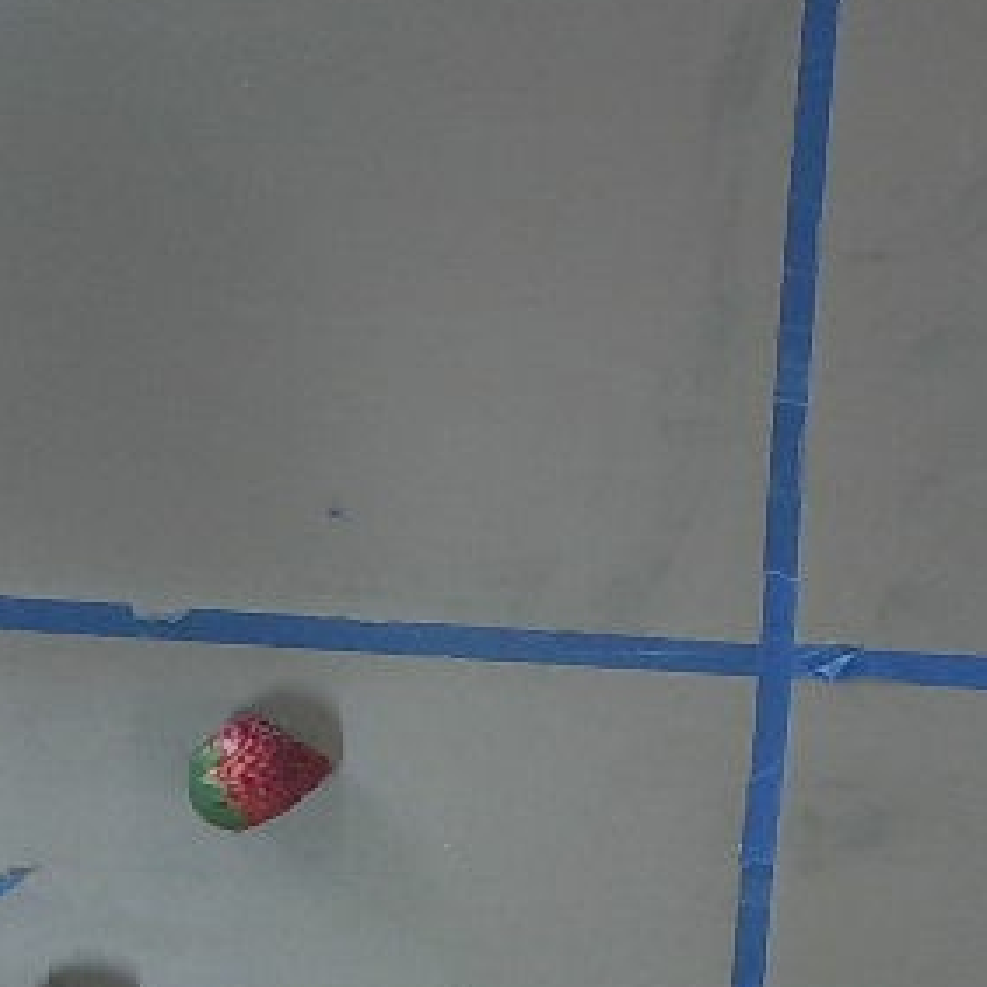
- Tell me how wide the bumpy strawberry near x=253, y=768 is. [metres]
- About 0.033 m.
